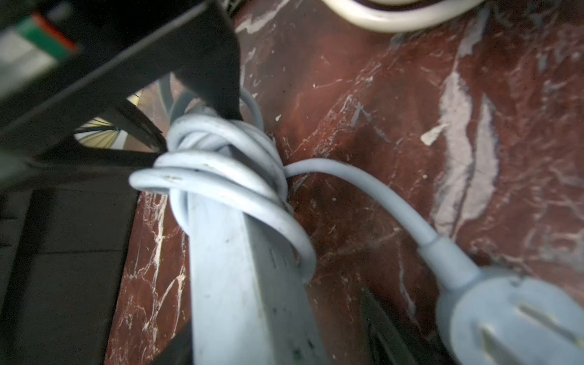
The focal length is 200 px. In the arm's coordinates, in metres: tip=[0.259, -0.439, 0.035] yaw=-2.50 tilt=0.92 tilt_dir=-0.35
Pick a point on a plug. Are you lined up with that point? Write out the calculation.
Plug: at (505, 315)
Spot straight below the gripper: (318, 287)
Gap right in the picture ≈ 0.072 m
Gap up in the picture ≈ 0.005 m, after correcting for the viewing angle (in raw pixels, the point is below the landing spot)
Picture right, in the arm's axes = (cos(yaw), sin(yaw)) = (cos(-2.50), sin(-2.50)) = (-0.801, -0.598)
Picture up, in the arm's axes = (-sin(yaw), cos(yaw)) = (0.598, -0.801)
Move = gap right × picture right + gap up × picture up = 0.072 × (-0.801, -0.598) + 0.005 × (0.598, -0.801) = (-0.055, -0.047) m
New position = tip + move = (0.259, -0.439) + (-0.055, -0.047) = (0.204, -0.486) m
Distance to move = √((-0.055)² + (-0.047)²) = 0.072 m
Lined up (within 0.02 m)? 0.072 ≥ 0.02, so no
